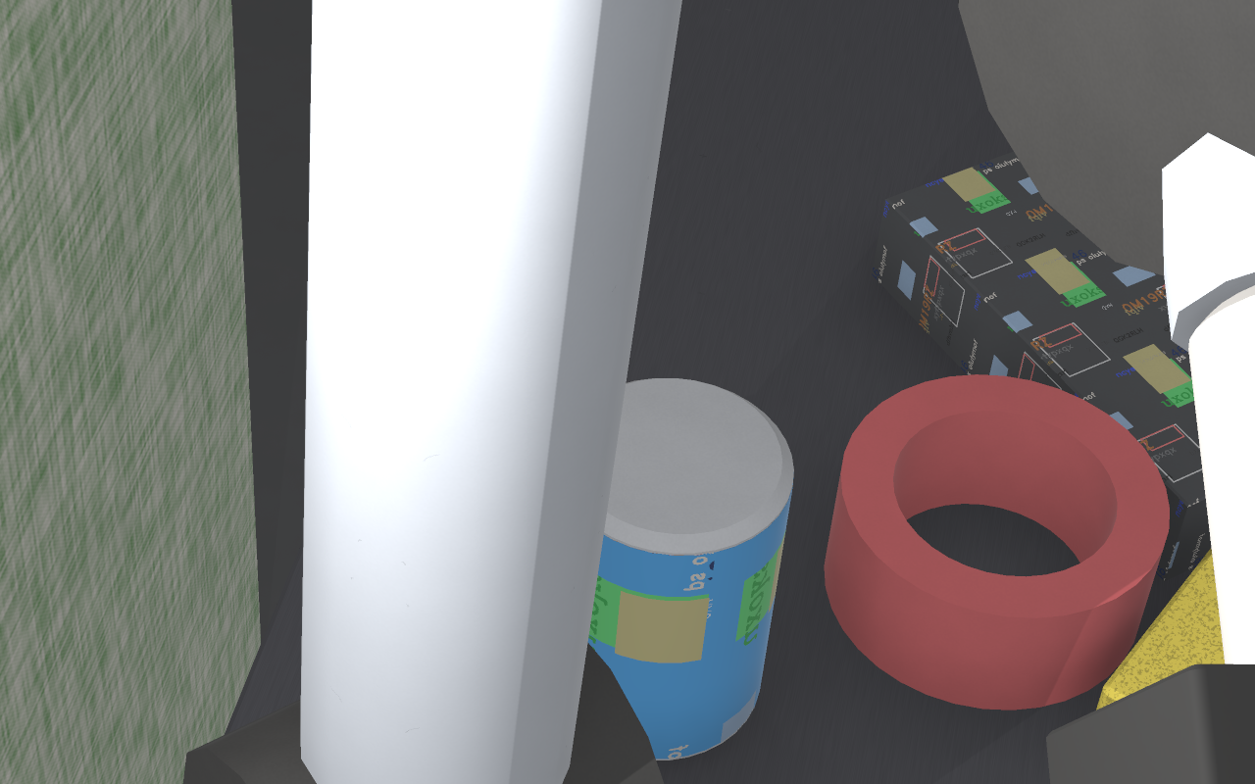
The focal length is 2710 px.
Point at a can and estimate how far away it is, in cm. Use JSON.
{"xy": [690, 560], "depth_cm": 80.9}
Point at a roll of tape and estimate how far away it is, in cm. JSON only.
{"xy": [974, 612], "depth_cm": 87.5}
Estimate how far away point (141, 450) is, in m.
1.348
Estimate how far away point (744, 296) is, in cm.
104.3
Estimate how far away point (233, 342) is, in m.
1.487
